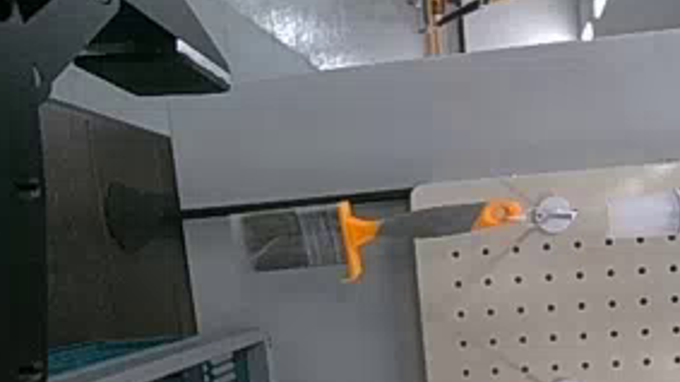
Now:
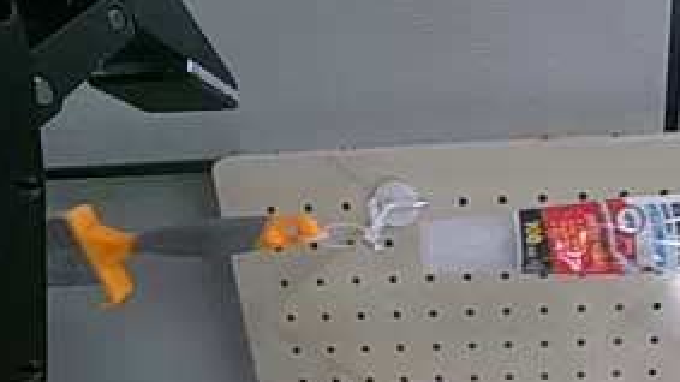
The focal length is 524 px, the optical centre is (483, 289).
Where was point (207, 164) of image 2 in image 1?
[406, 192]
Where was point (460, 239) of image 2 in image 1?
[634, 210]
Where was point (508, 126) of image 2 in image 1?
[636, 157]
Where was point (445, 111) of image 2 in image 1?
[587, 148]
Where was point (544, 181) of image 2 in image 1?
hidden
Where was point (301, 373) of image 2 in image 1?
[465, 365]
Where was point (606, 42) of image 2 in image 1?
out of view
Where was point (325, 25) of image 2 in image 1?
[497, 90]
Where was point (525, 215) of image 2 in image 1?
out of view
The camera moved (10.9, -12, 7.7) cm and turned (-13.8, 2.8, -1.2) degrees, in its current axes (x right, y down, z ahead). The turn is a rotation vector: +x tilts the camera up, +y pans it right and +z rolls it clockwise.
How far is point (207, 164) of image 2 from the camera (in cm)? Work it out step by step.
Same point in image 1: (406, 192)
Lens distortion: small
Without the rotation = (406, 192) rotated by (13.8, -2.8, 1.2) degrees = (376, 49)
Shift in x = 376 - 207 = 169 px
Pixels from centre = 376 - 483 = -107 px
Depth = (focal length * move right - pixels from centre * move ahead) / shift = (524 * 10.9 - (-107) * 7.7) / 169 = (5711.6 - (-823.9)) / 169 = 6535.5 / 169 = 38.7 cm
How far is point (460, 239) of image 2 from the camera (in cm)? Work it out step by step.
Same point in image 1: (634, 210)
Lens distortion: small
Without the rotation = (634, 210) rotated by (13.8, -2.8, 1.2) degrees = (619, 79)
Shift in y = 79 - 239 = -160 px
Pixels from centre = 79 - 289 = -210 px
Depth = (focal length * move down - pixels from centre * move ahead) / shift = (524 * (-12) - (-210) * 7.7) / (-160) = (-6288 - (-1617)) / (-160) = -4671 / (-160) = 29.2 cm
